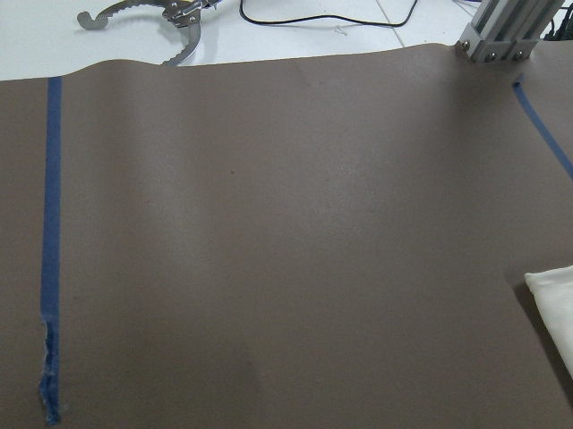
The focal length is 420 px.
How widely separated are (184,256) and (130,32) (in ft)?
1.27

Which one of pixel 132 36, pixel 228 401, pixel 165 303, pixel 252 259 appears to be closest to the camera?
pixel 228 401

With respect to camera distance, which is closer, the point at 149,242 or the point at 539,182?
the point at 149,242

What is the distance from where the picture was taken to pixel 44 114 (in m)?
0.31

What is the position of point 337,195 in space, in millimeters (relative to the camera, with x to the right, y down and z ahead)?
(37, -16, 306)

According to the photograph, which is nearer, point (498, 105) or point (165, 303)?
point (165, 303)

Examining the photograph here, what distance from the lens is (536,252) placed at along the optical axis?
0.30 metres

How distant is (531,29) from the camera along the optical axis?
37.9cm

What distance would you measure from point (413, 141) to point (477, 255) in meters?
0.11

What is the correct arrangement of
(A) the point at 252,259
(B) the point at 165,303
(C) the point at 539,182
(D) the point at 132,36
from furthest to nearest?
(D) the point at 132,36
(C) the point at 539,182
(A) the point at 252,259
(B) the point at 165,303

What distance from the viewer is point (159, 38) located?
0.52 m

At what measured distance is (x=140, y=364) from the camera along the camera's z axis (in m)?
0.23

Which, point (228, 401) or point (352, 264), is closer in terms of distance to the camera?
point (228, 401)

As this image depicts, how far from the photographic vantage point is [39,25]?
513 millimetres

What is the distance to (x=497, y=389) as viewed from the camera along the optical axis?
0.25m

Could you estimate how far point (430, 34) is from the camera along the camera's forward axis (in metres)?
0.60

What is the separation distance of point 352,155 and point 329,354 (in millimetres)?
156

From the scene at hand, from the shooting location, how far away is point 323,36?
0.57 m

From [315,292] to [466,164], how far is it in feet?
0.57

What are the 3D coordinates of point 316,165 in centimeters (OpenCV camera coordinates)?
(2.3, -3.9, 31.8)

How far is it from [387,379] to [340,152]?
170mm

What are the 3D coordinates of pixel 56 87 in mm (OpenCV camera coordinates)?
(-182, -103, 328)

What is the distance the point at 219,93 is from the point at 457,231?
217 millimetres
